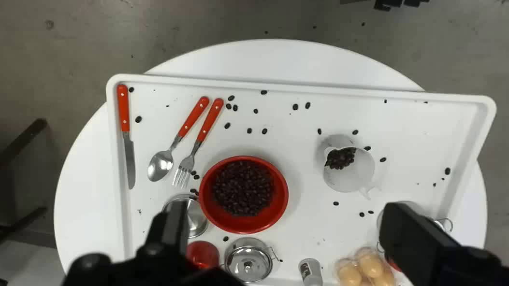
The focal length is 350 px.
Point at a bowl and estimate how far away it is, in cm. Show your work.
Position in the image: (240, 223)
Endpoints: (199, 194), (288, 194)
Size in pixels = 288 - 199 = 89 px
Real size: about 16.5 cm
Depth = focal length * real size / size in pixels = 350 * 16.5 / 89 = 64.9 cm
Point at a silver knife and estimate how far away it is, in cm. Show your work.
Position in the image: (127, 140)
Endpoints: (121, 84), (131, 188)
Size in pixels = sqrt((131 - 121)^2 + (188 - 84)^2) = 104 px
Real size: about 21.0 cm
Depth = focal length * real size / size in pixels = 350 * 21.0 / 104 = 70.7 cm
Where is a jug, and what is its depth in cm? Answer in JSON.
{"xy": [357, 176], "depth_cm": 67.4}
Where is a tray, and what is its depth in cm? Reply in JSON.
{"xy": [414, 128], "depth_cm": 63.0}
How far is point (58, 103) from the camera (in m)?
1.522
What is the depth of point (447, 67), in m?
1.328
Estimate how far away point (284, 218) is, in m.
0.721
